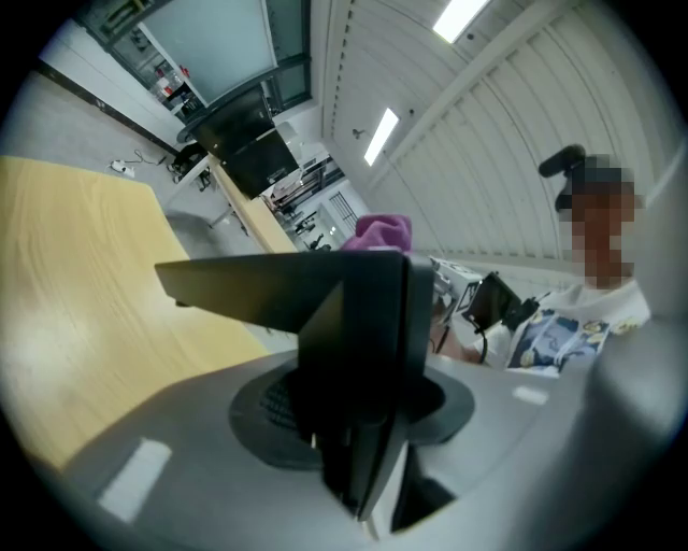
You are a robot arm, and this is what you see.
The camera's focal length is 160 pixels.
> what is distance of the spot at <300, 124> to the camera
2.61 m
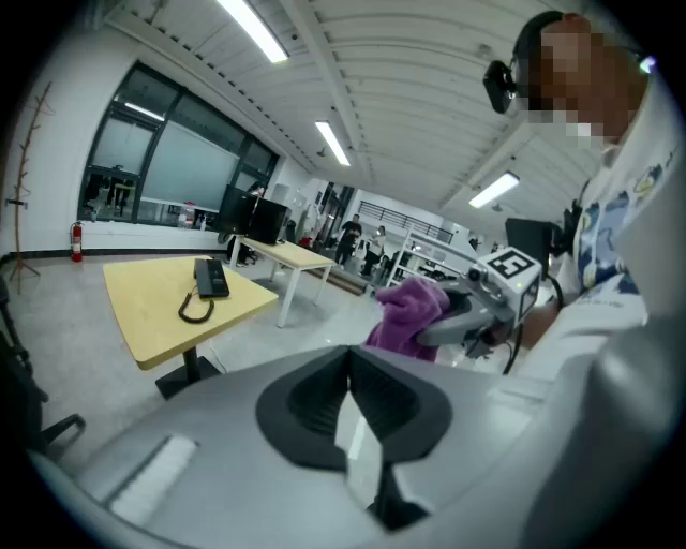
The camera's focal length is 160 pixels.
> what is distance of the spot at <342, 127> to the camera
2.03 m
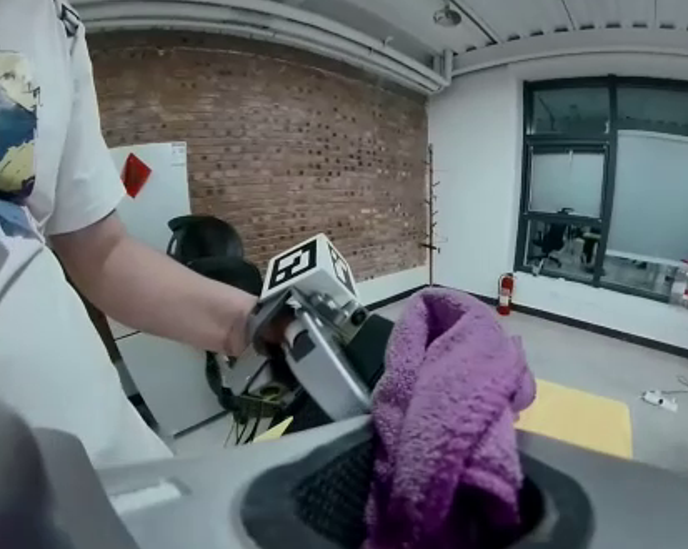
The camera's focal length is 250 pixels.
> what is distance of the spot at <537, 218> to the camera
2.03 m
